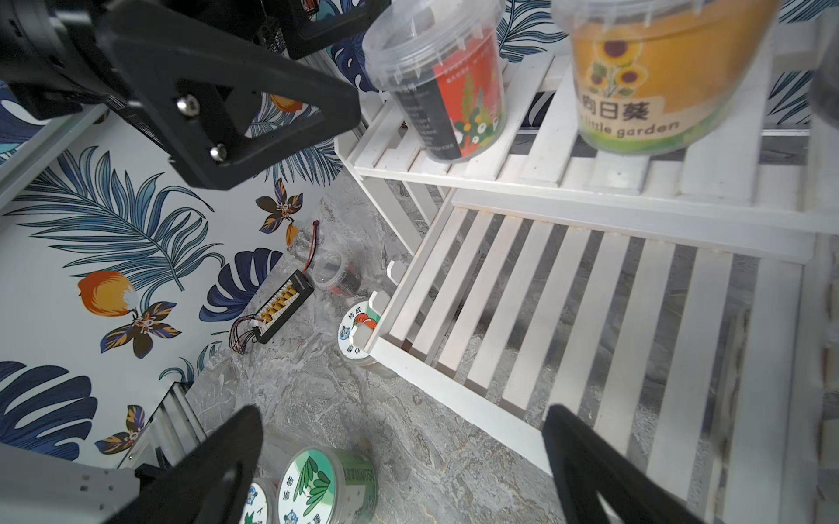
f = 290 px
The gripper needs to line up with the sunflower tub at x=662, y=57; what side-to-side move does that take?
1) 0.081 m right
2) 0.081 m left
1)

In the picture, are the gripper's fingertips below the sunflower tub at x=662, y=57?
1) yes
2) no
1)

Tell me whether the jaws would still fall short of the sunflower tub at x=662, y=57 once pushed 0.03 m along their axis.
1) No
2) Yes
2)

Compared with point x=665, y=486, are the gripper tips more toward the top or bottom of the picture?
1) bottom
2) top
2)

